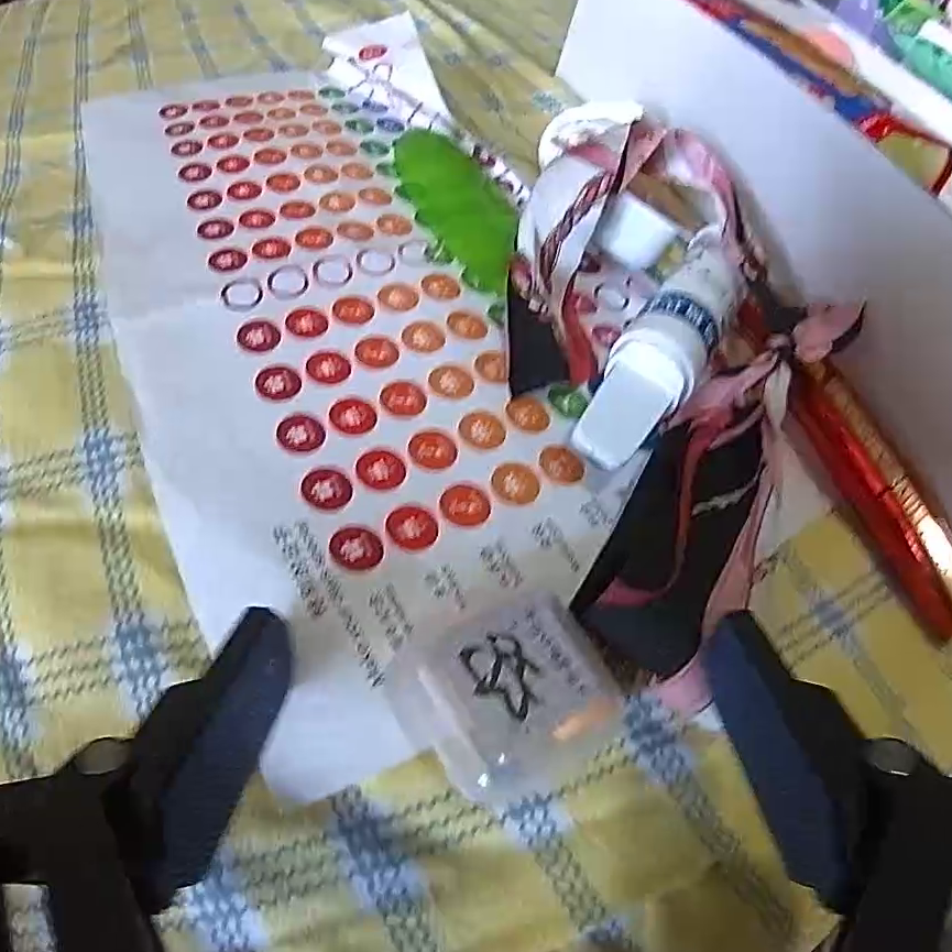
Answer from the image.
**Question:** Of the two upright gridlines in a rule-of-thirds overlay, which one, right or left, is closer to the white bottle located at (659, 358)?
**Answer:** Right

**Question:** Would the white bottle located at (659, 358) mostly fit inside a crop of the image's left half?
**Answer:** No

